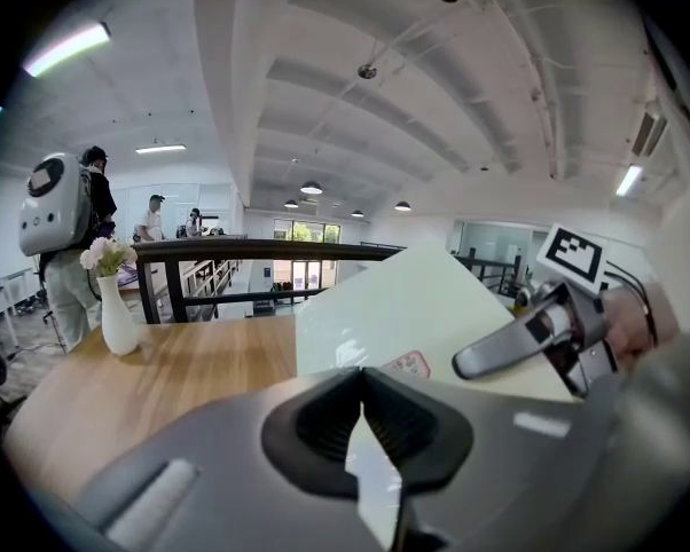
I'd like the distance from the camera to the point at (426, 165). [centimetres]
469.5 centimetres
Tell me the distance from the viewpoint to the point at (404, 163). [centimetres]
476.8 centimetres
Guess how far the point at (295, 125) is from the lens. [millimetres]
3214 millimetres
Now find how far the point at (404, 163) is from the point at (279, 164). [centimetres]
394.4 centimetres
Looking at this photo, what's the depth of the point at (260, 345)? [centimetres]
44.1 centimetres
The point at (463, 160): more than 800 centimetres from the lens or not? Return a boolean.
False
